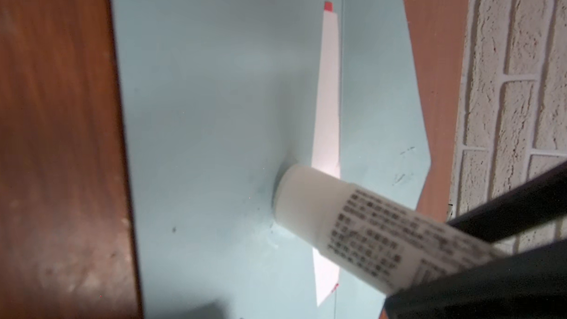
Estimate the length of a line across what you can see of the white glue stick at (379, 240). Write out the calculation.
Actual size ≈ 2.3 cm
Edges: (362, 280), (396, 203)
Size in pixels = √((396 − 362)² + (280 − 203)²) = 84 px
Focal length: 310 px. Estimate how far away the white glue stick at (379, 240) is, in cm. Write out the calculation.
Distance = focal length × actual size / size in pixels = 310 × 2.3 / 84 = 8.5 cm
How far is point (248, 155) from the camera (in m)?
0.098
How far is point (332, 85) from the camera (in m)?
0.138
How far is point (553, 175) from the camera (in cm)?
7.2
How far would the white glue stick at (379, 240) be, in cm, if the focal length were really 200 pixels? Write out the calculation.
Distance = focal length × actual size / size in pixels = 200 × 2.3 / 84 = 5.5 cm
